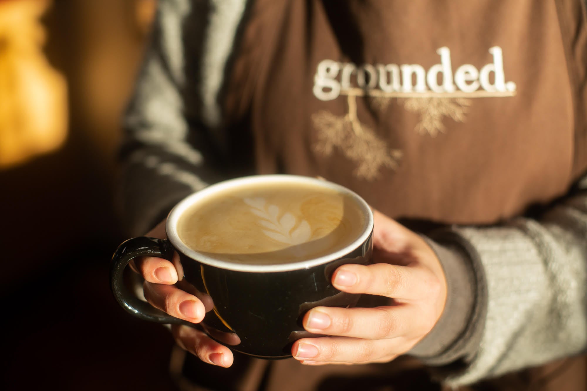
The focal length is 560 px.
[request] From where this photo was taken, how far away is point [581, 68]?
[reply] 39.2 centimeters
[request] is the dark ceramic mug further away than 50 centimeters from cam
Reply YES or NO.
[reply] NO
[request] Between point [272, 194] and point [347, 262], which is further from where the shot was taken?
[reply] point [272, 194]
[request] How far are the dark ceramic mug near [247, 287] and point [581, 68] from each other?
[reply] 28.4 centimeters
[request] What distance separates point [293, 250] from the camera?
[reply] 30.7 centimeters
